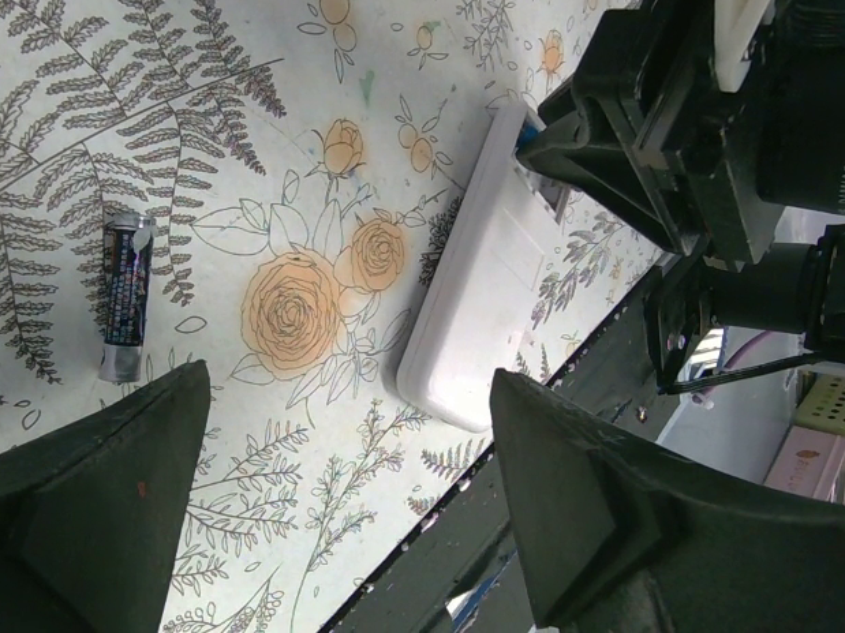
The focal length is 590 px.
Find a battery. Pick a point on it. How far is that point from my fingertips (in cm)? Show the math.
Where the fingertips would meet: at (350, 385), depth ≈ 14.9 cm
Battery: at (129, 229), depth ≈ 14.3 cm
Ahead = object depth - fingertip depth = 14.3 - 14.9 = -0.6 cm
Right of the fingertips ≈ -5.4 cm
Down from the fingertips ≈ -3.9 cm
Straight-line distance = √(ahead² + right² + down²) = √((-0.6)² + (-5.4)² + (-3.9)²) = 6.7 cm
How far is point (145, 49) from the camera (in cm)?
14.8
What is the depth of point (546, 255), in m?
0.256
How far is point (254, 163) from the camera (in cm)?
17.3
